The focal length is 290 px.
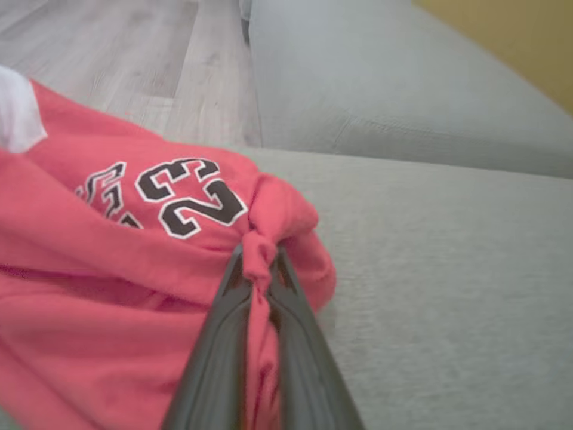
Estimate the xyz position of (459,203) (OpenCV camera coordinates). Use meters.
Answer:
(0.134, -0.008, 0.239)

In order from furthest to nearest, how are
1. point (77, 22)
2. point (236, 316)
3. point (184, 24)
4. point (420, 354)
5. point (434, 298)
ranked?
1. point (184, 24)
2. point (77, 22)
3. point (434, 298)
4. point (420, 354)
5. point (236, 316)

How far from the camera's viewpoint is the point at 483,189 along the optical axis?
27.0 cm

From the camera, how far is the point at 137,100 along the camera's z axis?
91.7cm

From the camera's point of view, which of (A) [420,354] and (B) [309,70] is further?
(B) [309,70]

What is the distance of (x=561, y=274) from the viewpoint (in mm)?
201

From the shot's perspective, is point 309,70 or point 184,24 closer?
point 309,70

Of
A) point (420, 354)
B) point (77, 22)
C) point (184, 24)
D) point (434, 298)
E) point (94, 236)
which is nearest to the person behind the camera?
point (94, 236)

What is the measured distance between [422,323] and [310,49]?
0.521 meters

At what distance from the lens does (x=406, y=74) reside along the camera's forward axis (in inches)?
19.04

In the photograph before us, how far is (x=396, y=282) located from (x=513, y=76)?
2.383ft

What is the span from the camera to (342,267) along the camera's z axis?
0.164 metres

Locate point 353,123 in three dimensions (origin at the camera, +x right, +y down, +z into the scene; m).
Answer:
(0.090, -0.123, 0.410)

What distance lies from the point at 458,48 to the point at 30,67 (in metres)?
1.267

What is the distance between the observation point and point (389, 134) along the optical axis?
41.1 cm

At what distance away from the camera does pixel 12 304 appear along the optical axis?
0.083 meters

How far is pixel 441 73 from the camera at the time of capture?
51.7 cm

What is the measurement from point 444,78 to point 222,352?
1.905ft

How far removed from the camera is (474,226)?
0.220m

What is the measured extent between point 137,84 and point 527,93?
3.512 ft

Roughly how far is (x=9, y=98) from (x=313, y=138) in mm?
347

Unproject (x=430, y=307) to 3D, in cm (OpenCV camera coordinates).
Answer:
(7.5, 4.9, 15.8)

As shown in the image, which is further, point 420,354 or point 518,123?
point 518,123
